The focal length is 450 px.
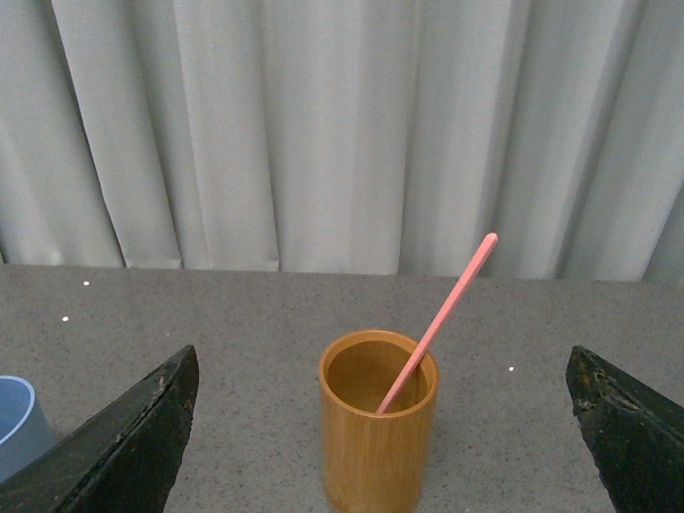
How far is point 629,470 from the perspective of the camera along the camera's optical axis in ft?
0.268

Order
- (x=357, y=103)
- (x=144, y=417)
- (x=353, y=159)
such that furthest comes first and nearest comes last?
(x=353, y=159), (x=357, y=103), (x=144, y=417)

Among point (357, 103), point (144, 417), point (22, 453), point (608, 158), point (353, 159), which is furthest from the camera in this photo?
point (608, 158)

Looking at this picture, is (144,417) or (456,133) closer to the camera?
(144,417)

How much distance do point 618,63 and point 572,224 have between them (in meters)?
0.212

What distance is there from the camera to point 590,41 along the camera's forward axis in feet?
1.650

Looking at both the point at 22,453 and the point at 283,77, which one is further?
the point at 283,77

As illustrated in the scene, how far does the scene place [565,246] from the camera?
653 mm

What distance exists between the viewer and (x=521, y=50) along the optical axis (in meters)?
0.523

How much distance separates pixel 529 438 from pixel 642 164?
1.280ft

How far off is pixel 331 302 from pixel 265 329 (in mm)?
94

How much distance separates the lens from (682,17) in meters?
0.494

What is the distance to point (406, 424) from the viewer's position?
0.283 m

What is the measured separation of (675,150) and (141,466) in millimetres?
657

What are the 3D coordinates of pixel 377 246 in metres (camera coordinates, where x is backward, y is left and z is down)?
(-0.619, -0.048, -0.013)

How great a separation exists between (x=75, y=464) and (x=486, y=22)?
546 mm

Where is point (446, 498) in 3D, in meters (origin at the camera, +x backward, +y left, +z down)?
(-0.359, -0.083, 0.194)

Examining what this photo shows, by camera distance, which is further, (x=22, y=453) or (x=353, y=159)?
(x=353, y=159)

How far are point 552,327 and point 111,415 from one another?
1.820ft

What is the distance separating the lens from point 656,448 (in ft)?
0.248

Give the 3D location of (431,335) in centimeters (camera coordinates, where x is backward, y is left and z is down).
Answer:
(-30.8, -6.1, 5.4)

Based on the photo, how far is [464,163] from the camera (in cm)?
57.3

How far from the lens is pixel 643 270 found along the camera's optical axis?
25.14 inches
